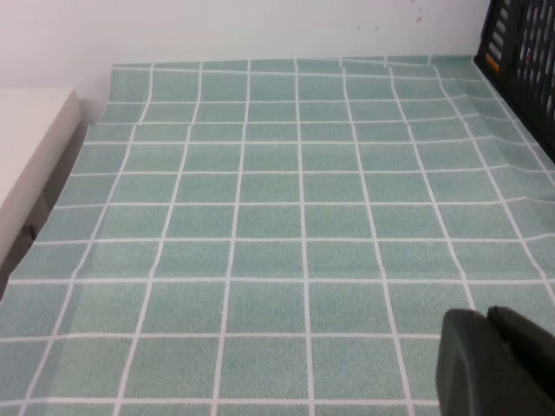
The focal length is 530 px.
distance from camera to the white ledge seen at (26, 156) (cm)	45.6
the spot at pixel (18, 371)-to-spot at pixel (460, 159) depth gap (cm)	15.8
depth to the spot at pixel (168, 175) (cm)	44.3
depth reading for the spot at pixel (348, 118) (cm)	51.1
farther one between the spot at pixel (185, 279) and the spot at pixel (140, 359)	spot at pixel (185, 279)
